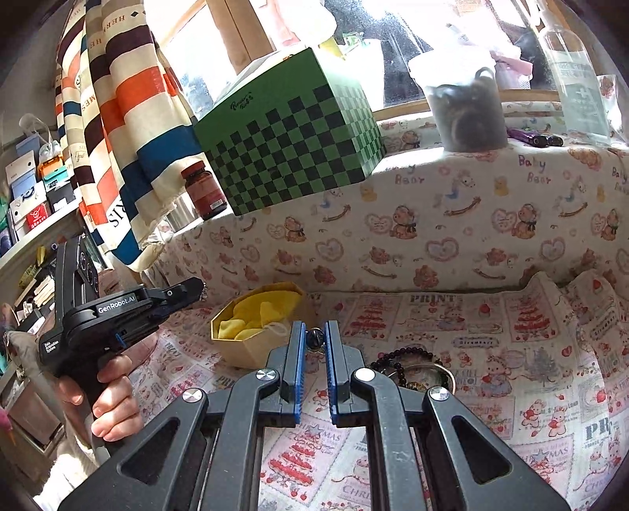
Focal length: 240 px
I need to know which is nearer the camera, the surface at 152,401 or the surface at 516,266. the surface at 516,266
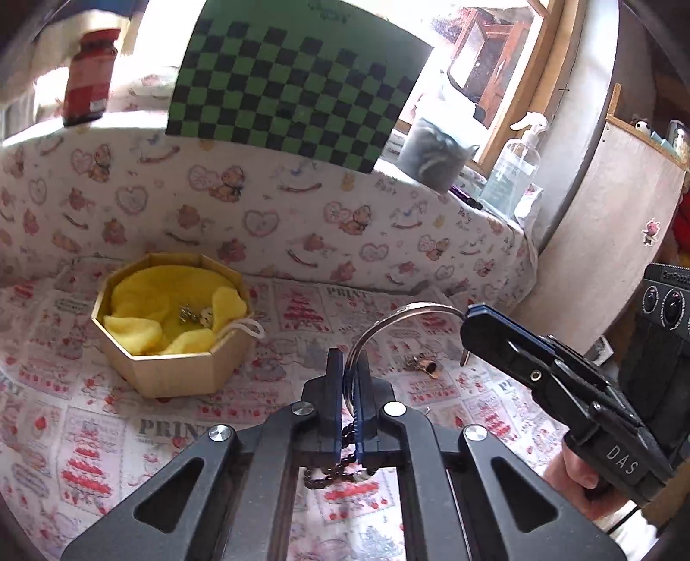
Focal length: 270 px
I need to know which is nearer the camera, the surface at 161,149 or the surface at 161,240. the surface at 161,149
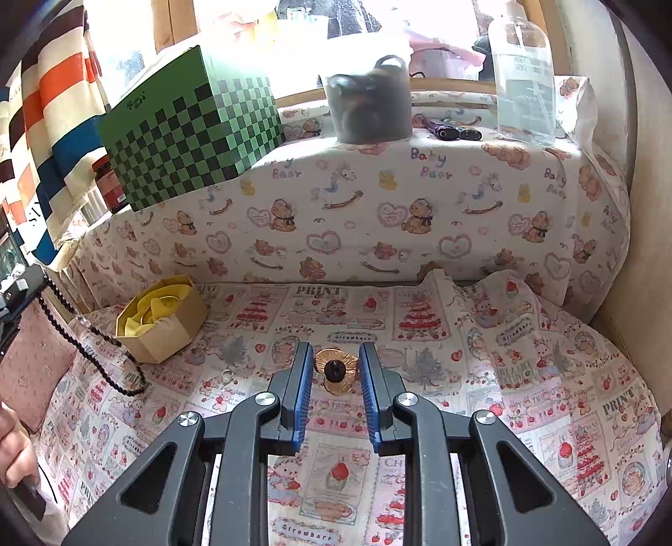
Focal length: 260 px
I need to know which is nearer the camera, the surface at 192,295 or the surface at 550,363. the surface at 550,363
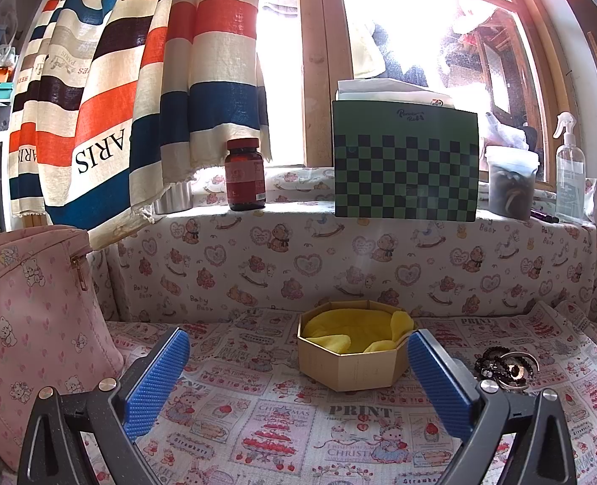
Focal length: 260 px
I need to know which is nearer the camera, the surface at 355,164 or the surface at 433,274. the surface at 355,164
